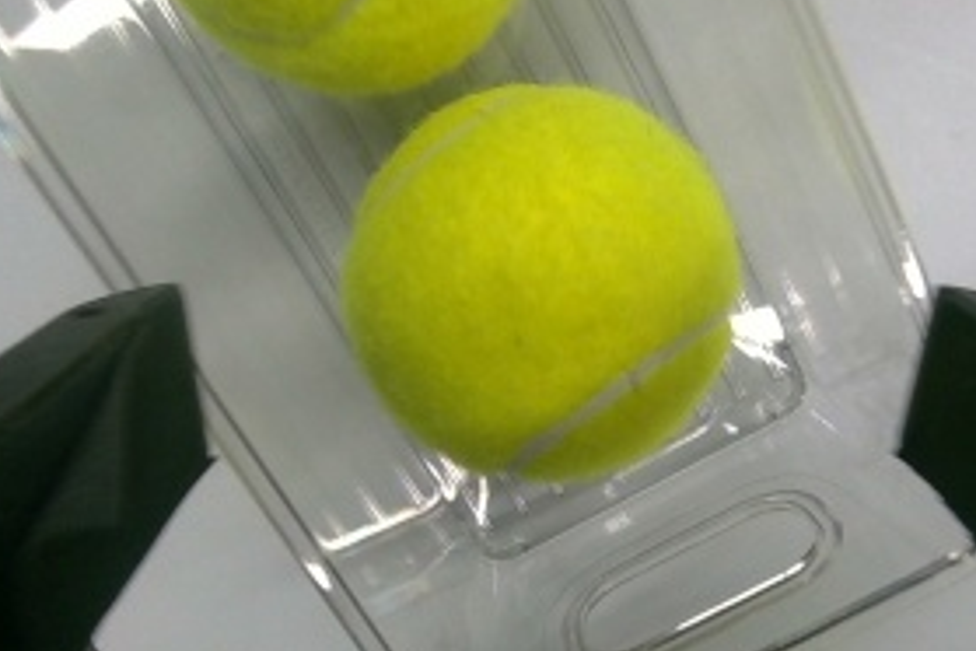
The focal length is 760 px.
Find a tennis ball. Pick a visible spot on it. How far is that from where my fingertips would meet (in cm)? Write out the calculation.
Where the fingertips would meet: pixel (555, 331), depth ≈ 10.8 cm
Tennis ball: pixel (543, 278), depth ≈ 10.9 cm
Ahead = object depth - fingertip depth = 10.9 - 10.8 = 0.1 cm
Right of the fingertips ≈ -0.2 cm
Down from the fingertips ≈ -0.8 cm
Straight-line distance = √(ahead² + right² + down²) = √(0.1² + (-0.2)² + (-0.8)²) = 0.8 cm
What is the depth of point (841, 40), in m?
0.17
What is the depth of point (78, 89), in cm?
16.3
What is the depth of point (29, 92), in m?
0.16
